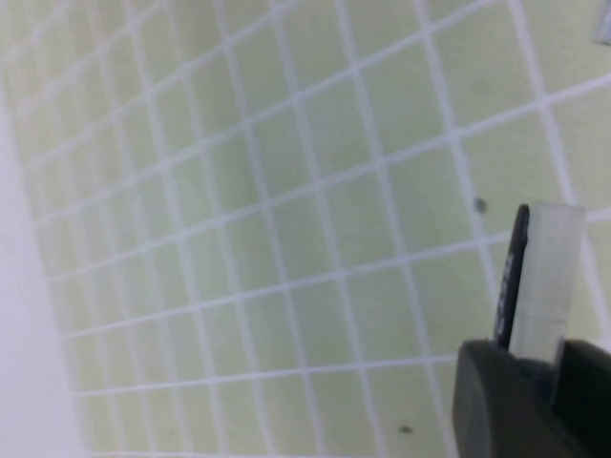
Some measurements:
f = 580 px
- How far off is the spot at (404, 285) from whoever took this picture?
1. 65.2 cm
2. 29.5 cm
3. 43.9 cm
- 2
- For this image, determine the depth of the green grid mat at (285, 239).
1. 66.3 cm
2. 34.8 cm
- 2
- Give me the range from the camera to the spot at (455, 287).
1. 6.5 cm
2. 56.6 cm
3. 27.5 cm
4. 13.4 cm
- 3
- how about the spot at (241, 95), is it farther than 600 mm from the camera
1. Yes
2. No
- 2
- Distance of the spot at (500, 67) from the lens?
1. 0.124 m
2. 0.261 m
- 2
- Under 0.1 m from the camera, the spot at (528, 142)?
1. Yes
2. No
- 2
